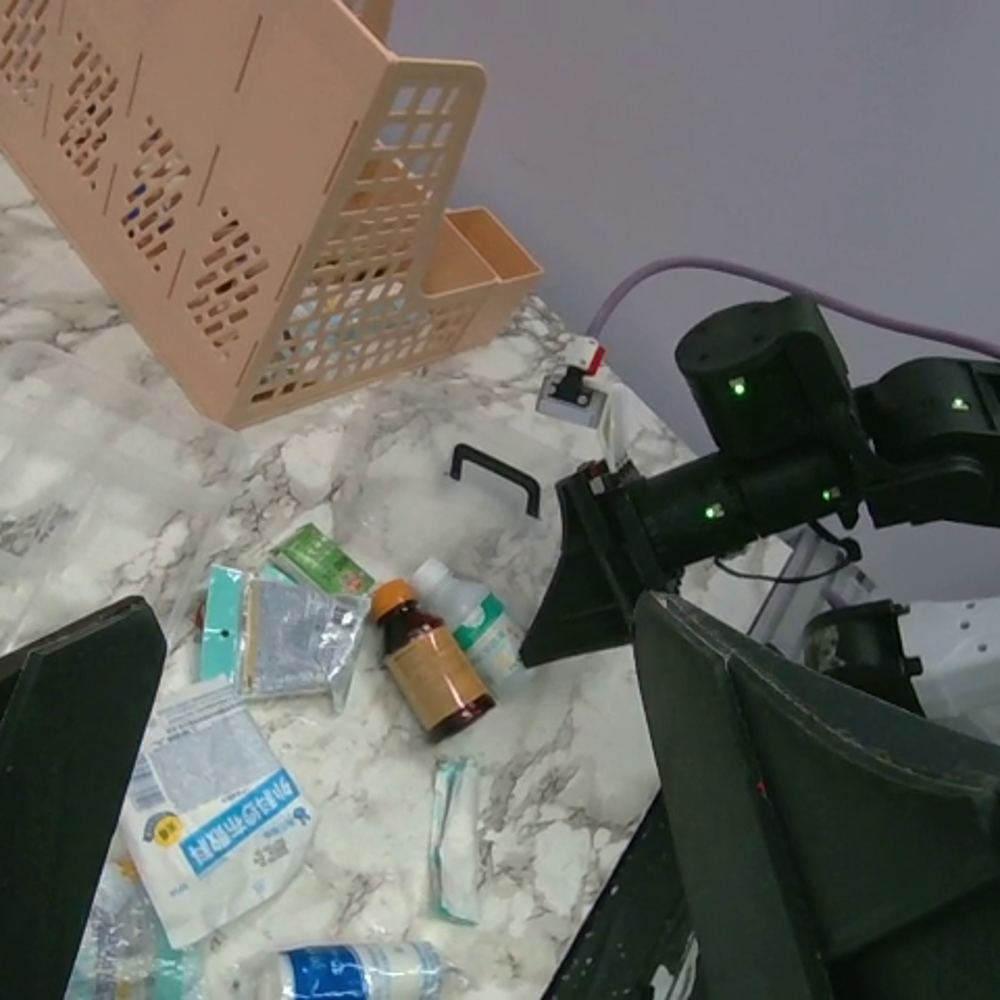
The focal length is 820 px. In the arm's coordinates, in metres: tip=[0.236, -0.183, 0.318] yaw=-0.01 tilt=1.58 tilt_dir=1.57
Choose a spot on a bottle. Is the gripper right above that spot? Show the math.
Bottle: pixel (442, 688)
Going straight down, the gripper lands at: (104, 956)
Offset right in the picture ≈ 0.148 m
Offset up in the picture ≈ 0.146 m
Picture right, in the arm's axes = (cos(yaw), sin(yaw)) = (cos(-0.01), sin(-0.01)) = (1.000, -0.010)
Picture up, in the arm's axes = (-sin(yaw), cos(yaw)) = (0.010, 1.000)
Move = offset right * picture right + offset up * picture up = 0.148 * (1.000, -0.010) + 0.146 * (0.010, 1.000) = (0.149, 0.145) m
Goal = tip + move = (0.236, -0.183) + (0.149, 0.145) = (0.385, -0.038) m
Length of the move = sqrt(0.149^2 + 0.145^2) = 0.208 m
Lined up (within 0.02 m)? 0.208 >= 0.02, so no
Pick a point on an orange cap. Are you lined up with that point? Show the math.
Orange cap: pixel (392, 592)
Going straight down, the gripper lands at: (104, 956)
Offset right in the picture ≈ 0.116 m
Offset up in the picture ≈ 0.207 m
Picture right, in the arm's axes = (cos(yaw), sin(yaw)) = (cos(-0.01), sin(-0.01)) = (1.000, -0.010)
Picture up, in the arm's axes = (-sin(yaw), cos(yaw)) = (0.010, 1.000)
Move = offset right * picture right + offset up * picture up = 0.116 * (1.000, -0.010) + 0.207 * (0.010, 1.000) = (0.118, 0.206) m
Goal = tip + move = (0.236, -0.183) + (0.118, 0.206) = (0.354, 0.023) m
Length of the move = sqrt(0.118^2 + 0.206^2) = 0.237 m
Lined up (within 0.02 m)? 0.237 >= 0.02, so no
